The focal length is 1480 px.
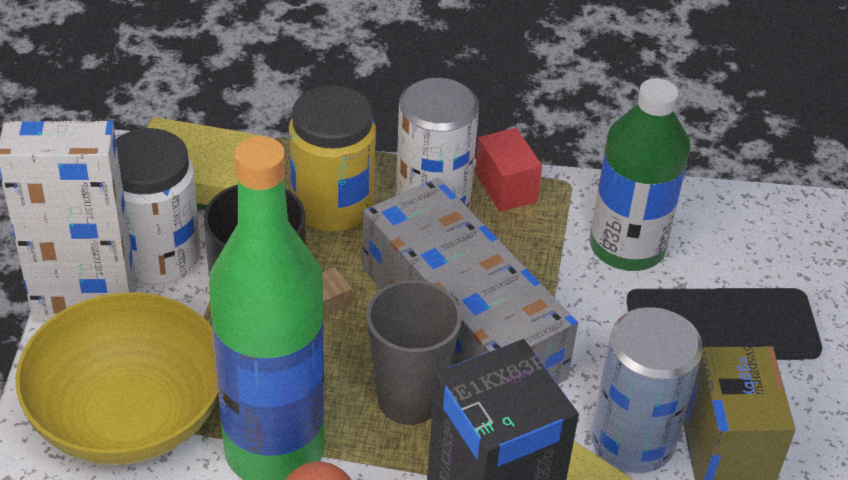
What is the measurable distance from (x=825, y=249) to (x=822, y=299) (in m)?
0.061

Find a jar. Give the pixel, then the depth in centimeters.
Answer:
[332, 156], 121.2 centimeters

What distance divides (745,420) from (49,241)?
1.758 ft

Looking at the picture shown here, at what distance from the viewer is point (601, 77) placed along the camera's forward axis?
2834mm

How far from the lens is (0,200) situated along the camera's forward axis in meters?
2.535

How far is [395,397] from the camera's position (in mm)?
1114

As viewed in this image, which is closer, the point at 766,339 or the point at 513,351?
the point at 513,351

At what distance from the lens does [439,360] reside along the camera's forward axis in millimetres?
1081

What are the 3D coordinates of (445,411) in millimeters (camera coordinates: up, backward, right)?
(-108, -934, 14)

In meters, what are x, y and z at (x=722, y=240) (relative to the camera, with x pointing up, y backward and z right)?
(0.000, -1.296, 0.261)

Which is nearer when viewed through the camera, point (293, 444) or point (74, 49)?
point (293, 444)

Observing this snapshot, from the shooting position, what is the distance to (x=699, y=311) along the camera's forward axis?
122.6 centimetres

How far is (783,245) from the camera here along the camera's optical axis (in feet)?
4.249

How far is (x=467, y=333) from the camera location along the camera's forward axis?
112.6 centimetres

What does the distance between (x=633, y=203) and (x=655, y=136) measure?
0.065m

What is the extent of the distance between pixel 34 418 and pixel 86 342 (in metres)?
0.088

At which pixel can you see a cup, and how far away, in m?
(412, 327), 1.137 m

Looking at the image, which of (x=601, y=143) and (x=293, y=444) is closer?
(x=293, y=444)

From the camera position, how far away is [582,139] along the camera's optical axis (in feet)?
8.882
